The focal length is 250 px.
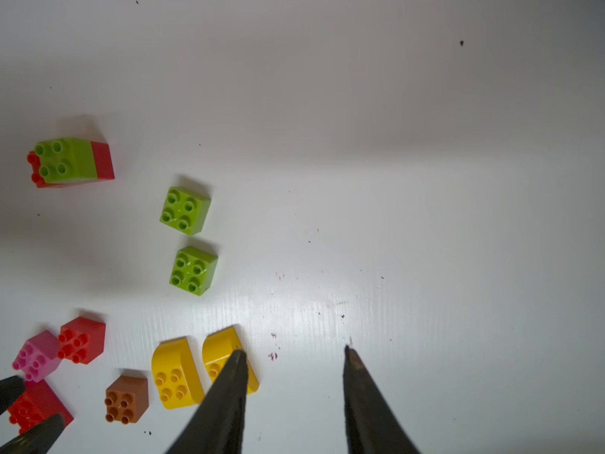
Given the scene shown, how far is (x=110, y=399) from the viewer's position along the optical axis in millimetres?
245

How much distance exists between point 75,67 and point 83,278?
0.618ft

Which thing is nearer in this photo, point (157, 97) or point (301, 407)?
point (157, 97)

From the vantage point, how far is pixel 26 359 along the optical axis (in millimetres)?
240

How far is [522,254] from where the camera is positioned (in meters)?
0.232

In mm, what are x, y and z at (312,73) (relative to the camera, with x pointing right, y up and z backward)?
(8, 123, -218)

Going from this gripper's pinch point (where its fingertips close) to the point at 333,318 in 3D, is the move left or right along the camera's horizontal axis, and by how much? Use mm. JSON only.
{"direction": "right", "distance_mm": 33}

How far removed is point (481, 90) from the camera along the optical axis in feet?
0.710

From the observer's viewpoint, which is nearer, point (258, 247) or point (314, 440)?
point (258, 247)

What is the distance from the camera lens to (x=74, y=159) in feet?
0.667

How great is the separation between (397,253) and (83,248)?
0.995 ft

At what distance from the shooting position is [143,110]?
225mm

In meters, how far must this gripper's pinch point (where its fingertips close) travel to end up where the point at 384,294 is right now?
0.164

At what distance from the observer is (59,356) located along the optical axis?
24.3 cm

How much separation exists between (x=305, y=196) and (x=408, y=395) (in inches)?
7.96

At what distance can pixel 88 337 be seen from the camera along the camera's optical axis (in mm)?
238

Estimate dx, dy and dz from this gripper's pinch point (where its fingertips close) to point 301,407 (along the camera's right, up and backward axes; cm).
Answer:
(0.3, -11.7, -15.9)

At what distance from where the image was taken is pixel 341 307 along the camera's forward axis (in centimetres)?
24.1

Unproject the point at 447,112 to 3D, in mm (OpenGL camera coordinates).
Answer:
(121, 90, -219)

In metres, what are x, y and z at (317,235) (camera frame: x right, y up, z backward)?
(0.013, -0.007, -0.234)

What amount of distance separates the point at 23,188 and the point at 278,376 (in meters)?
0.307

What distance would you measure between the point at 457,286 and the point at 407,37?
0.204 m

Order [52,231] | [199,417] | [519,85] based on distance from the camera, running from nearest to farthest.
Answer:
[199,417] < [519,85] < [52,231]

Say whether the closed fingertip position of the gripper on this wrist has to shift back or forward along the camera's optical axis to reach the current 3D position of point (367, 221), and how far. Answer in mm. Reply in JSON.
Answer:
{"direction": "forward", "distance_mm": 136}

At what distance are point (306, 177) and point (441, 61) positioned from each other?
5.52 inches

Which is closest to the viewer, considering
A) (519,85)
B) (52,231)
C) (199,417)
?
(199,417)

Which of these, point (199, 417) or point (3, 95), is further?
point (3, 95)
